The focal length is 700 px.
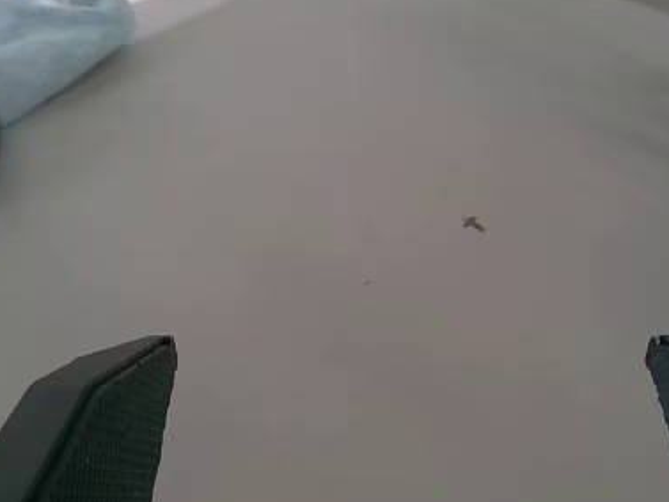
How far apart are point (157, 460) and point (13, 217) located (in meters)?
0.16

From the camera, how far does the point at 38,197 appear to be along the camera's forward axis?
0.23m

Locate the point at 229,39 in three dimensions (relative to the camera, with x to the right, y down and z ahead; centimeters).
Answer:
(-4.8, -9.8, 33.5)

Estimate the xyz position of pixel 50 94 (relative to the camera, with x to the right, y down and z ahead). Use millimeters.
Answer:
(-110, -61, 279)

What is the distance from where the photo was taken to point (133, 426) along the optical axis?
0.08m

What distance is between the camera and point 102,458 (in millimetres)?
73

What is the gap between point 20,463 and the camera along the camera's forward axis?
0.06 meters

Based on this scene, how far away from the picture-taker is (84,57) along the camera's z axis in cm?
29.1

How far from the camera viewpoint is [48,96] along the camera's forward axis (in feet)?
0.91

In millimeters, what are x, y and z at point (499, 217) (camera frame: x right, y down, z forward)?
(58, -12, 247)

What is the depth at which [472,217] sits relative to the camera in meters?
0.25

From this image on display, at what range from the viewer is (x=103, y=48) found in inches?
11.84

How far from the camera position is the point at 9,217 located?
0.730 feet
